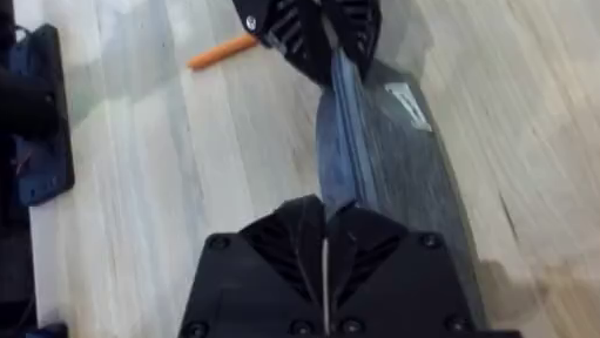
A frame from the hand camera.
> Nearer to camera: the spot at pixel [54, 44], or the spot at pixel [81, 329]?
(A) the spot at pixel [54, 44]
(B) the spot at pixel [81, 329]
B
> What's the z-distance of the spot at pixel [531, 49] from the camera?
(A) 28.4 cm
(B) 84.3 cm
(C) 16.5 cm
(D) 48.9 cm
A
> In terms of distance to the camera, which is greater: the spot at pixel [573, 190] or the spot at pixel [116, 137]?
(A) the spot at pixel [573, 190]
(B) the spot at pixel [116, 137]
B
